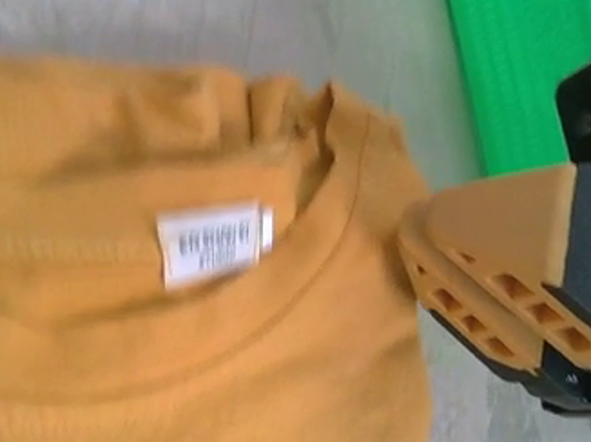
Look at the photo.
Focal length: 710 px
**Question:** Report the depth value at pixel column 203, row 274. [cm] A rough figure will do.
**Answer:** About 19 cm.

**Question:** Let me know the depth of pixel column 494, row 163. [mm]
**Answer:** About 497 mm.

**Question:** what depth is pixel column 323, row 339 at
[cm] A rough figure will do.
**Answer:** About 22 cm.

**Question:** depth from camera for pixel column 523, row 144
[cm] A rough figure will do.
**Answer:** About 48 cm.

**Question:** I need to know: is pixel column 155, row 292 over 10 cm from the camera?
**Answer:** Yes.

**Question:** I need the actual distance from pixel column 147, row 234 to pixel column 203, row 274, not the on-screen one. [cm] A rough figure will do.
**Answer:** About 2 cm.

